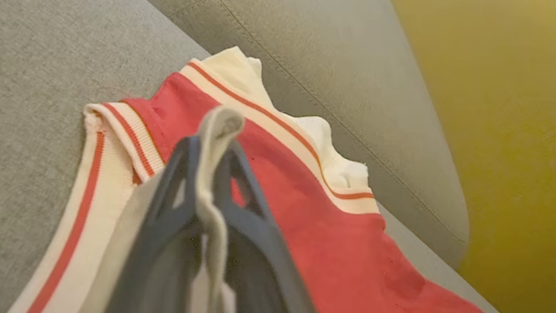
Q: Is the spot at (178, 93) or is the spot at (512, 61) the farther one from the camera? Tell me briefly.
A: Looks like the spot at (512, 61).
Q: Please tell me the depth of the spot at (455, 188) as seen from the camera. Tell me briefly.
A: It's 71.4 centimeters away.
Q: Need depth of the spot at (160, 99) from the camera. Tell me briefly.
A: Approximately 20.4 centimeters.
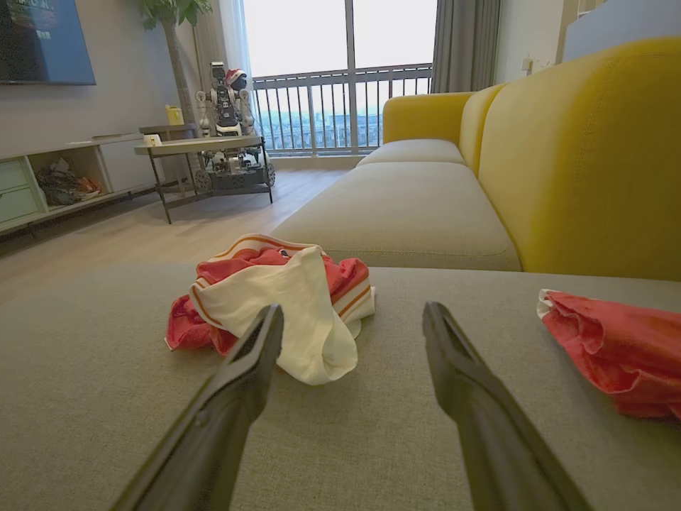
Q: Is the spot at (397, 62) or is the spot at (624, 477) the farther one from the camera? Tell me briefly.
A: Looks like the spot at (397, 62).
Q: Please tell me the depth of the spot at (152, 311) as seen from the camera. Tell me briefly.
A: It's 42.2 centimeters away.
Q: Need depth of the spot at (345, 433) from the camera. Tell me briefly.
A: Approximately 23.9 centimeters.
